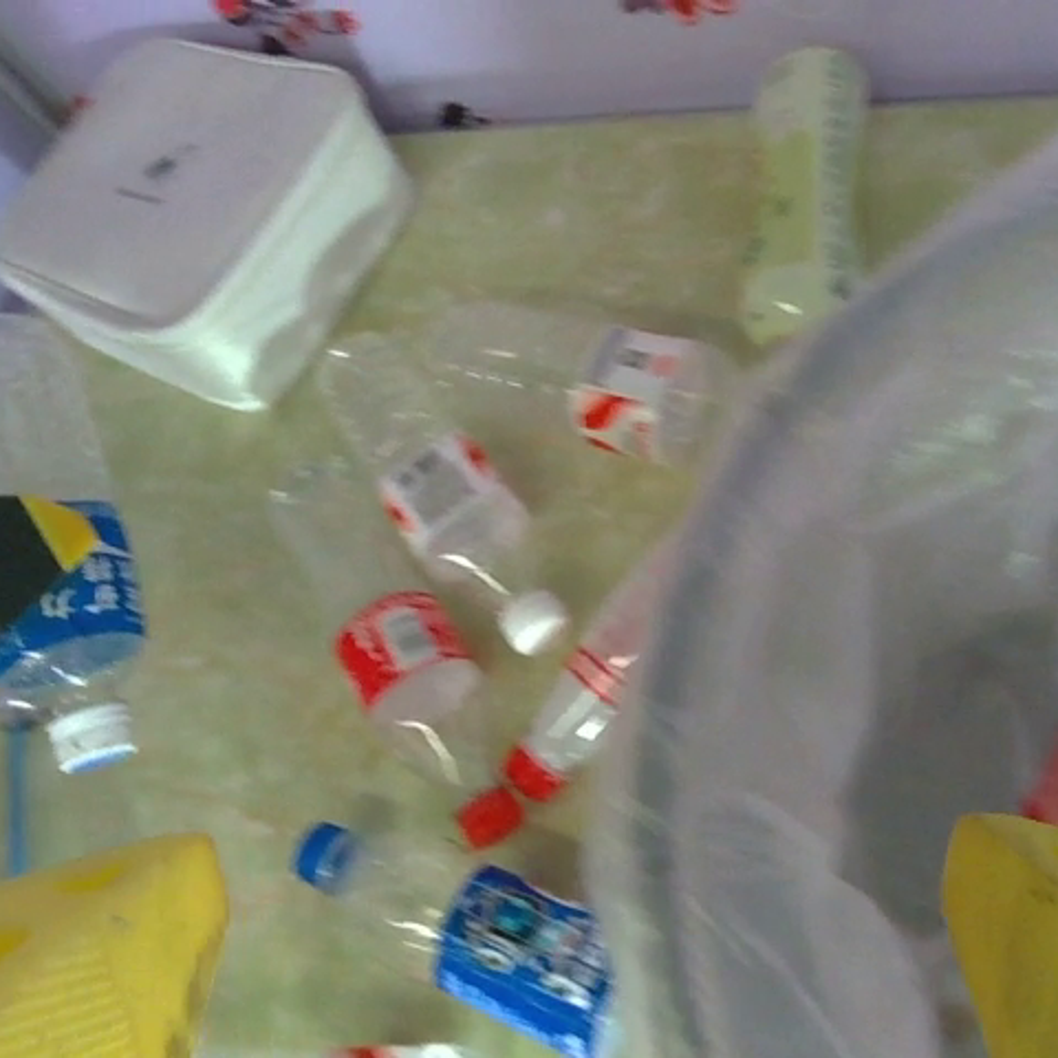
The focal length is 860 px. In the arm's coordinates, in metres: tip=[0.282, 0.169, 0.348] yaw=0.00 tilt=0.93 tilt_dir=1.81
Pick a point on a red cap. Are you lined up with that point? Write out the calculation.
Red cap: pixel (494, 814)
Spot straight below the gripper: (695, 896)
Offset right in the image: about -0.136 m
Offset up in the image: about 0.051 m
Image right, in the arm's axes = (cos(yaw), sin(yaw)) = (cos(0.00), sin(0.00)) = (1.000, 0.000)
Image up, in the arm's axes = (-sin(yaw), cos(yaw)) = (0.000, 1.000)
Move = offset right * image right + offset up * image up = -0.136 * (1.000, 0.000) + 0.051 * (0.000, 1.000) = (-0.136, 0.051) m
New position = tip + move = (0.282, 0.169) + (-0.136, 0.051) = (0.146, 0.220) m
Length of the move = sqrt((-0.136)^2 + 0.051^2) = 0.145 m
Lined up (within 0.02 m)? 0.145 >= 0.02, so no
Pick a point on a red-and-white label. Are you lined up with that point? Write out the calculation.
Red-and-white label: pixel (400, 633)
Spot straight below the gripper: (695, 896)
Offset right in the image: about -0.178 m
Offset up in the image: about 0.138 m
Image right, in the arm's axes = (cos(yaw), sin(yaw)) = (cos(0.00), sin(0.00)) = (1.000, 0.000)
Image up, in the arm's axes = (-sin(yaw), cos(yaw)) = (0.000, 1.000)
Move = offset right * image right + offset up * image up = -0.178 * (1.000, 0.000) + 0.138 * (0.000, 1.000) = (-0.178, 0.138) m
New position = tip + move = (0.282, 0.169) + (-0.178, 0.138) = (0.104, 0.307) m
Length of the move = sqrt((-0.178)^2 + 0.138^2) = 0.225 m
Lined up (within 0.02 m)? 0.225 >= 0.02, so no
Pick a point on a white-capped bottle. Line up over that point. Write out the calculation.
White-capped bottle: pixel (459, 516)
Spot straight below the gripper: (695, 896)
Offset right in the image: about -0.147 m
Offset up in the image: about 0.197 m
Image right, in the arm's axes = (cos(yaw), sin(yaw)) = (cos(0.00), sin(0.00)) = (1.000, 0.000)
Image up, in the arm's axes = (-sin(yaw), cos(yaw)) = (0.000, 1.000)
Move = offset right * image right + offset up * image up = -0.147 * (1.000, 0.000) + 0.197 * (0.000, 1.000) = (-0.147, 0.197) m
New position = tip + move = (0.282, 0.169) + (-0.147, 0.197) = (0.135, 0.366) m
Length of the move = sqrt((-0.147)^2 + 0.197^2) = 0.246 m
Lined up before the move (within 0.02 m)? 0.246 >= 0.02, so no
